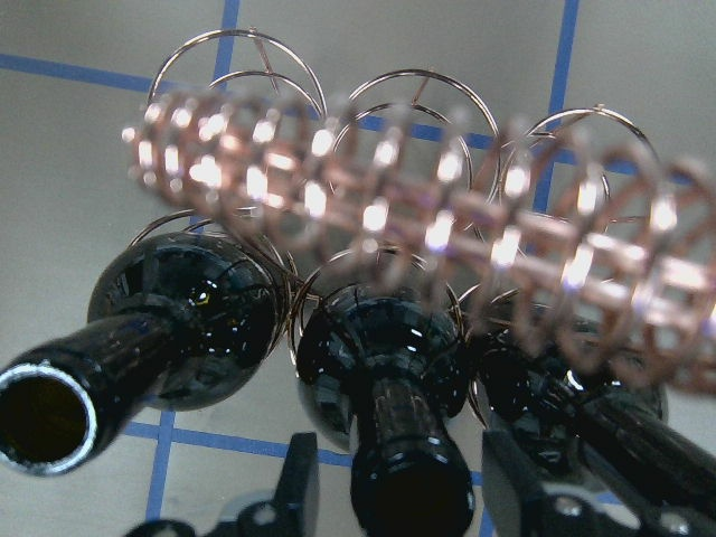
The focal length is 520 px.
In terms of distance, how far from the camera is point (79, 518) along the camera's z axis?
363 millimetres

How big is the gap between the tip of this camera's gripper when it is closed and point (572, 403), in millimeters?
76

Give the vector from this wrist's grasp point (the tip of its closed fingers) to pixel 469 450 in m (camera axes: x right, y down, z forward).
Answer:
(0.064, 0.073, 0.212)

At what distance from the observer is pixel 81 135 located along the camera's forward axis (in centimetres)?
35.5

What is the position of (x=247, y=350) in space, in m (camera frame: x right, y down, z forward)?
(-0.046, 0.034, 0.205)

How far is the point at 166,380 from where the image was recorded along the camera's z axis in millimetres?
156

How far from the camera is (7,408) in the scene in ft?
0.38

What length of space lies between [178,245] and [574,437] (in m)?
0.17

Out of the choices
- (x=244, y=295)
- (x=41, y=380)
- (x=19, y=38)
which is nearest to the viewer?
(x=41, y=380)

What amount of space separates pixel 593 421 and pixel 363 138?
245 millimetres

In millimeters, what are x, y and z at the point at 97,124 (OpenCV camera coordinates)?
(-183, -97, 355)

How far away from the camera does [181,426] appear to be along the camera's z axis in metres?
0.36

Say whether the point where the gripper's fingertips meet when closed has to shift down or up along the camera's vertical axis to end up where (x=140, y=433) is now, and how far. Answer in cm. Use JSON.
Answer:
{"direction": "down", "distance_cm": 5.8}

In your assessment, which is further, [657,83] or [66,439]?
[657,83]

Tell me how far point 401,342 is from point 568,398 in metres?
0.07

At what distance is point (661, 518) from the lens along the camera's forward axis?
10.2cm

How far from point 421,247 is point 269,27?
0.869ft

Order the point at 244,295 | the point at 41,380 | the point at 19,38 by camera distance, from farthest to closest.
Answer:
the point at 19,38 > the point at 244,295 > the point at 41,380

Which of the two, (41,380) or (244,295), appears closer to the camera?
(41,380)

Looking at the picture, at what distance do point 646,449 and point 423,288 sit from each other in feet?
0.30

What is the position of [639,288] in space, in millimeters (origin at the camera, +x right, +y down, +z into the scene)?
(77, 6, 144)

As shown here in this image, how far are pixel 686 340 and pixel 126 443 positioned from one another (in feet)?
1.16

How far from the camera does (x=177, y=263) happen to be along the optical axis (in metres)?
0.20

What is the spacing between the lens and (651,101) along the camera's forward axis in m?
0.37

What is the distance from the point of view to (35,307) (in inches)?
14.06

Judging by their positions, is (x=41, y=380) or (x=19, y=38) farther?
(x=19, y=38)

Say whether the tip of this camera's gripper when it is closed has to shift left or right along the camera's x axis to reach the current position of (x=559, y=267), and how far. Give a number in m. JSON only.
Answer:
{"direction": "right", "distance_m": 0.047}
